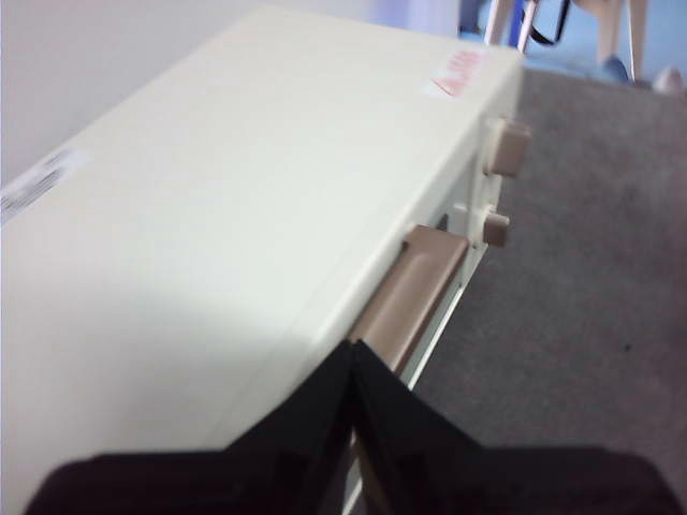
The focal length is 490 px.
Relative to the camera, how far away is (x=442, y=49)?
303 millimetres

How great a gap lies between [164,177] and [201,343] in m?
0.106

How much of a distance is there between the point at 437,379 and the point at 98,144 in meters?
0.284

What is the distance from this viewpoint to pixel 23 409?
0.176 meters

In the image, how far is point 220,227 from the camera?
0.222 m

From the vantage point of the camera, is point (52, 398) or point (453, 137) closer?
point (52, 398)

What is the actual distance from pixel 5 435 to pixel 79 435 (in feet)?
0.093

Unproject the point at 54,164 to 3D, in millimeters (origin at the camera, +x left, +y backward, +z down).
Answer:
(164, -270, -52)

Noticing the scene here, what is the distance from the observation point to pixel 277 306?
7.50 inches

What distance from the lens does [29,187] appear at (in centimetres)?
26.3

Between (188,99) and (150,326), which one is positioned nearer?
(150,326)

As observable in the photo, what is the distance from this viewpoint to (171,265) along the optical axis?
21.1 cm

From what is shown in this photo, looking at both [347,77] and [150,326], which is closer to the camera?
[150,326]

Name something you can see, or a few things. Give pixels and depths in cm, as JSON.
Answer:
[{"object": "handle", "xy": [412, 290], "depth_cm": 20.3}]

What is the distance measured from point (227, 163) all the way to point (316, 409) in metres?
0.186

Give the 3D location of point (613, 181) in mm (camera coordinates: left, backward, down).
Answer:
(-265, -496, -78)

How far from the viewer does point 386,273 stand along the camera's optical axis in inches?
8.25

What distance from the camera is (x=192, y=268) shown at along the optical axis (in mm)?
208
